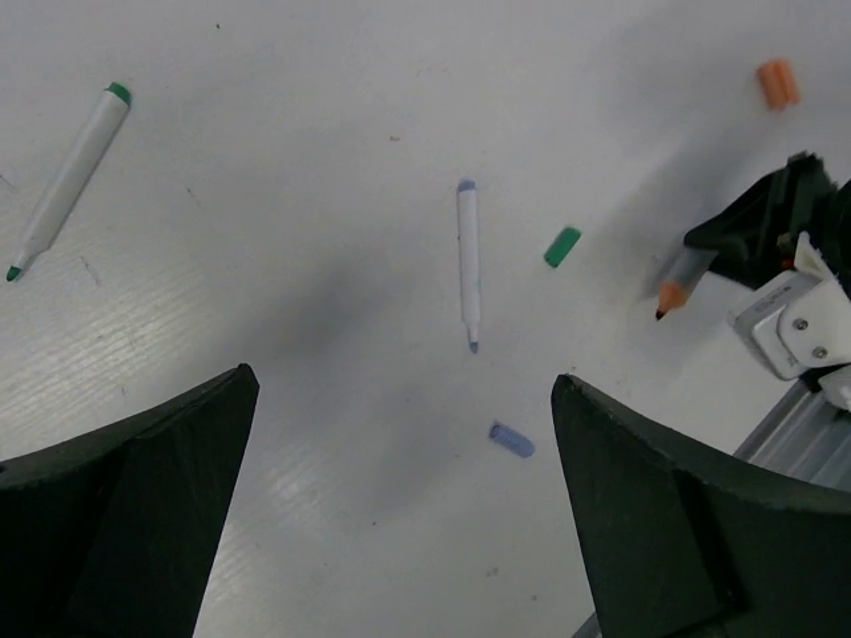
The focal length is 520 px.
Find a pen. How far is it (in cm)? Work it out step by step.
Position in the image: (468, 200)
Endpoints: (466, 178), (473, 351)
Apparent span = sqrt((473 - 466)**2 + (351 - 178)**2) = 173 px
Physical span ~ 11.5 cm
Distance from the camera = focal length * physical span / apparent span = 520 * 11.5 / 173 = 34.6 cm
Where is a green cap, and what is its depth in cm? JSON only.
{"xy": [116, 89], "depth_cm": 26.7}
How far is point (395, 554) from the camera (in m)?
0.322
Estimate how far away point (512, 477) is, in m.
0.355
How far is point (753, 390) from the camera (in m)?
0.449
